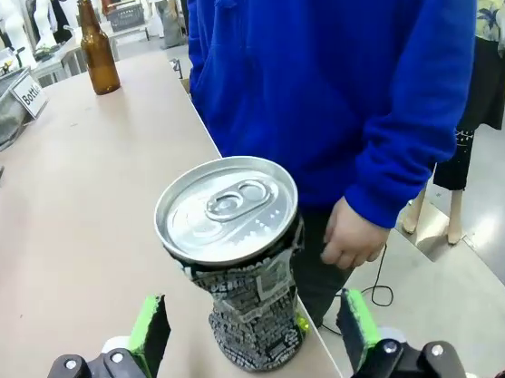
The picture puts the table seen at (75,208) at a depth of 0.305 meters.
The span of the grey can seen at (239,263) from edge to edge is 0.040 meters.
